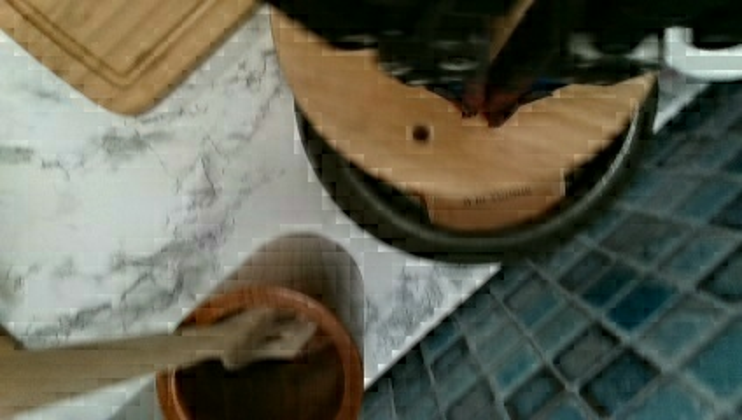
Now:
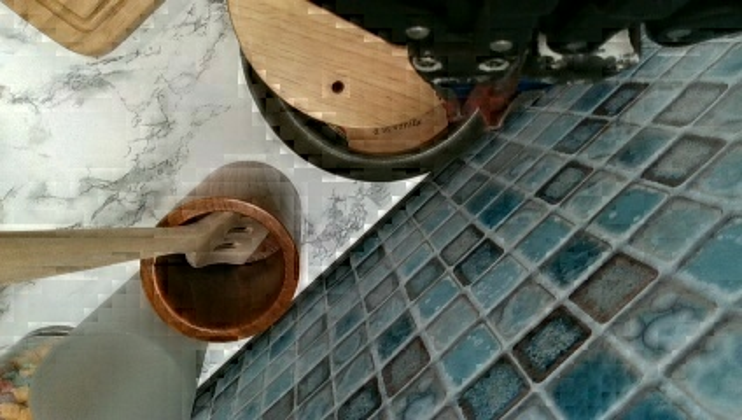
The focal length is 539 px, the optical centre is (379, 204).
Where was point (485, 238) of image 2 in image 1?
[624, 348]
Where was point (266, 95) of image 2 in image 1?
[323, 151]
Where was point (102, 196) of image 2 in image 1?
[134, 275]
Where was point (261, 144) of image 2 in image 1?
[317, 214]
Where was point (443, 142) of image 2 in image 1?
[561, 213]
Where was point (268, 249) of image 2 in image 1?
[322, 343]
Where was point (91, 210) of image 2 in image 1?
[122, 290]
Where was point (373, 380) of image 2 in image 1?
out of view
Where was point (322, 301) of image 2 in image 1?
[388, 407]
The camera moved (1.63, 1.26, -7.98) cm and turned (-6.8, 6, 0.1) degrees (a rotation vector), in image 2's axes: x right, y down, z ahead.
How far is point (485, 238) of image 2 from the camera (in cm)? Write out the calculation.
Match in image 1: (624, 348)
Lens distortion: small
Corrected for the turn = (624, 348) rotated by (6.8, -6, -0.1) degrees = (554, 277)
Disparity in x = 554 - 485 = 69 px
Pixels from centre = 554 - 379 = 175 px
Depth = (focal length * move right - pixels from centre * move ahead) / disparity = (539 * 1.63 - 175 * (-7.98)) / 69 = (878.57 - (-1396.5)) / 69 = 2275.07 / 69 = 33.0 cm
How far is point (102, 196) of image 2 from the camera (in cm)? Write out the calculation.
Match in image 1: (134, 275)
Lens distortion: small
Corrected for the turn = (134, 275) rotated by (6.8, -6, -0.1) degrees = (65, 213)
Disparity in x = 65 - 102 = -37 px
Pixels from centre = 65 - 379 = -314 px
Depth = (focal length * move right - pixels from centre * move ahead) / disparity = (539 * 1.63 - (-314) * (-7.98)) / (-37) = (878.57 - 2505.72) / (-37) = -1627.15 / (-37) = 44.0 cm
